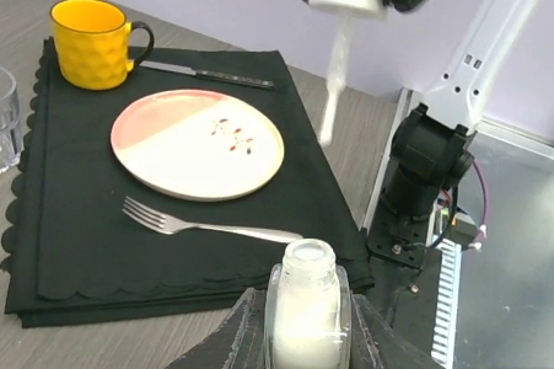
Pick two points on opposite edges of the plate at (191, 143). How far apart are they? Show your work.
Real size ≈ 20.7 cm
Edges: (112, 145), (283, 145)
Apparent size = 283 − 112 = 171 px
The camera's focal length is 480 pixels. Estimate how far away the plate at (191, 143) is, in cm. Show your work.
Distance = focal length × real size ÷ apparent size = 480 × 20.7 ÷ 171 = 58.1 cm
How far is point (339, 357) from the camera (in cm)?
11.0
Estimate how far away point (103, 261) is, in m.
0.46
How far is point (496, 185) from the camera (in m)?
0.72
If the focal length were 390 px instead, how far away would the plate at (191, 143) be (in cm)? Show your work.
Distance = focal length × real size ÷ apparent size = 390 × 20.7 ÷ 171 = 47.2 cm
